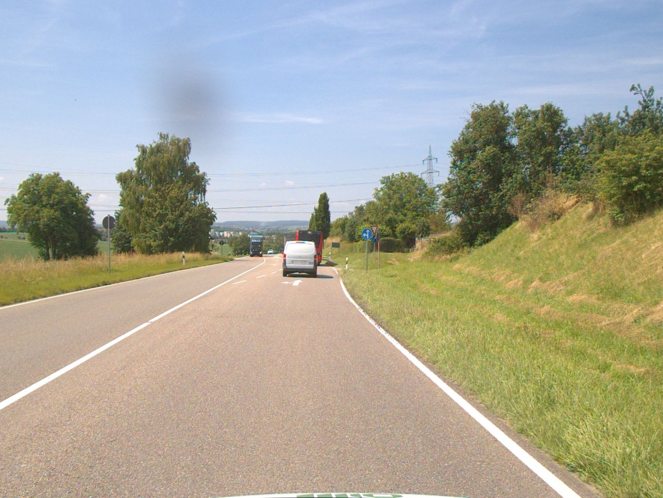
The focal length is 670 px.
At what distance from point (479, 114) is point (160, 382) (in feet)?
160

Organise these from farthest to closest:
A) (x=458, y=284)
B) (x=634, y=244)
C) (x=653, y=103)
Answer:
(x=653, y=103) > (x=458, y=284) > (x=634, y=244)

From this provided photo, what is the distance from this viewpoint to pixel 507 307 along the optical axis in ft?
56.1

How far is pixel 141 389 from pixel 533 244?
18.5 metres

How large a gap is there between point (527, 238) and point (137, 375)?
1972 cm

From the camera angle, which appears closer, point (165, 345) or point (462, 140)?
point (165, 345)

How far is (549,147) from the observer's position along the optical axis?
48901 mm

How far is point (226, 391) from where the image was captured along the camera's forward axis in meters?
7.16

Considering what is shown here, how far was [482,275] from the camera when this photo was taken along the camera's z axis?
23.8 m

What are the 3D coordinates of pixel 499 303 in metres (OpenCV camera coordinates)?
(4.47, 1.37, 17.98)

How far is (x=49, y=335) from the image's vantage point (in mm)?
11255

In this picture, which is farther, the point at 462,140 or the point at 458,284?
the point at 462,140

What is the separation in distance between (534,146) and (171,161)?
44899 mm

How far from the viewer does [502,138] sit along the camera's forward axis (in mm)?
51207

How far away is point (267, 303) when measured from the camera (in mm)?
18522

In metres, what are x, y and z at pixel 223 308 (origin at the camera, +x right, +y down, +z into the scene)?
(-2.73, 1.42, 16.75)

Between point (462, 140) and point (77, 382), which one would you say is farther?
point (462, 140)

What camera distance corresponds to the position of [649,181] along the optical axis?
60.2 feet

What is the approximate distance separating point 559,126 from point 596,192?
3005 cm

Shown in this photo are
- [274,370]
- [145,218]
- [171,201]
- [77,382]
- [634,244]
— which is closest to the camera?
[77,382]

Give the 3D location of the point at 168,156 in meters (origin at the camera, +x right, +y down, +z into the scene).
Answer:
(-19.46, -10.46, 79.02)

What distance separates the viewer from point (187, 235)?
236 ft

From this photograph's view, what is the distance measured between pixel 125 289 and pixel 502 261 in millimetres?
13401
